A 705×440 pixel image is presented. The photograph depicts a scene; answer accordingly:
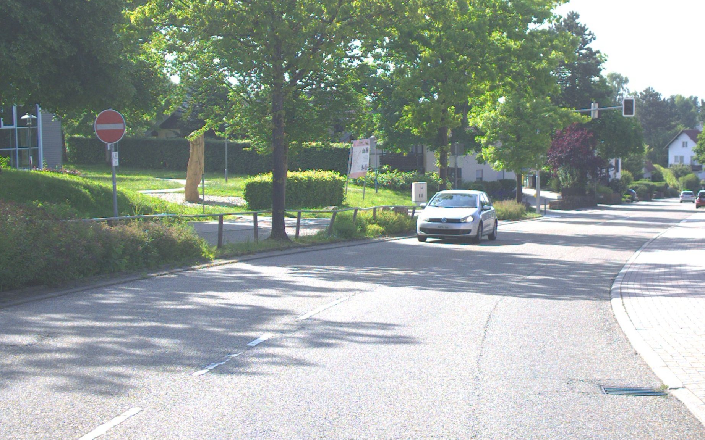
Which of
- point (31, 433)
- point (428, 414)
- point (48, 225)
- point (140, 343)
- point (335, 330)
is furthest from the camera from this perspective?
point (48, 225)

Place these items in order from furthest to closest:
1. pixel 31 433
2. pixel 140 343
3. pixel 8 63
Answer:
pixel 8 63
pixel 140 343
pixel 31 433

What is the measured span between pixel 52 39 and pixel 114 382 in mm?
30512

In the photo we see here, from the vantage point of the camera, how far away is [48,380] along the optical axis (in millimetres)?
10215

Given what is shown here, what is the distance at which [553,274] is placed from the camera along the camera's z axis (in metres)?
23.7

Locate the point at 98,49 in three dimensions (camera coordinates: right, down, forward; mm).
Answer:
(-7971, -5313, 40956)

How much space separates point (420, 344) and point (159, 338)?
8.48 ft

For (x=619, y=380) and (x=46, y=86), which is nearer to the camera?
(x=619, y=380)

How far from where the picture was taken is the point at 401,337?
13517mm

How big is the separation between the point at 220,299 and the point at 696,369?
7.49 meters

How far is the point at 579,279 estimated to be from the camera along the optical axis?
22.9m

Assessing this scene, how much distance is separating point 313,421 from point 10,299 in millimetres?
8380

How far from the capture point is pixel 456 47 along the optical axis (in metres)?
45.3

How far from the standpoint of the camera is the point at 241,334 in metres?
13.6

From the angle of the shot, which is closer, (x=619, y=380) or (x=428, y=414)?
(x=428, y=414)

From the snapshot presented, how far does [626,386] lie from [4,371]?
504 cm

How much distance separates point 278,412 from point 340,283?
11.4 metres

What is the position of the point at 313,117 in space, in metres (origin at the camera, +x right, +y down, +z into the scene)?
(-1.54, -4.03, 51.87)

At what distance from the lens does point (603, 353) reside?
12.6 metres

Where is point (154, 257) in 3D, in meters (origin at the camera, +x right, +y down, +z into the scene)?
(-3.30, 0.62, 21.78)

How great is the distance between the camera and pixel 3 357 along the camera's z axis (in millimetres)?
11584

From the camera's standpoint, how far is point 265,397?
9509 mm

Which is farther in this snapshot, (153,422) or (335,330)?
(335,330)
